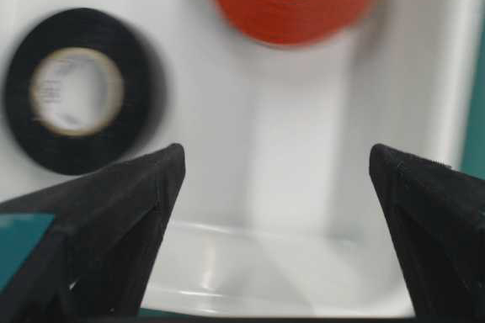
Input: What's the actual width across the black tape roll? Round it.
Output: 7 centimetres
Input: What's the depth of the black tape roll in this frame? Round it.
Output: 22 centimetres
